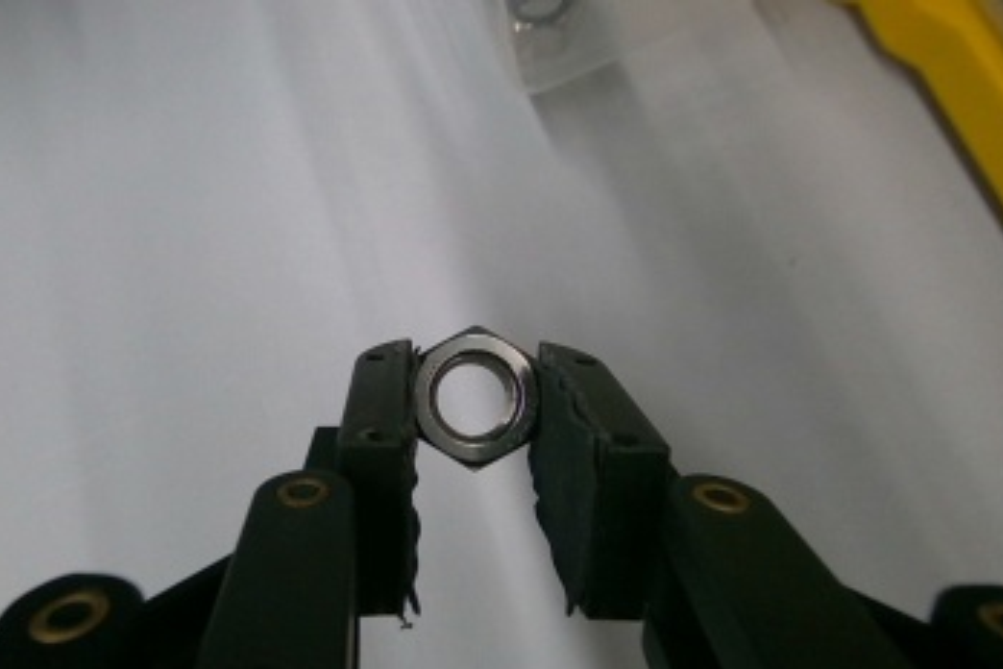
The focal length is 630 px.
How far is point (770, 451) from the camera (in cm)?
14.9
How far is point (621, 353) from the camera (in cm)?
16.0
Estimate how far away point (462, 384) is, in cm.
16.5
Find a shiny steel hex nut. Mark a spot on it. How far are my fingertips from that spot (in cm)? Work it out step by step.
Where the fingertips would meet: pixel (460, 382), depth ≈ 11.2 cm
Shiny steel hex nut: pixel (477, 347), depth ≈ 10.7 cm
Forward = object depth − fingertip depth = 10.7 − 11.2 = -0.5 cm
Right of the fingertips ≈ 0.2 cm
Down from the fingertips ≈ -0.6 cm
Total distance = √(forward² + right² + down²) = √((-0.5)² + 0.2² + (-0.6)²) = 0.8 cm
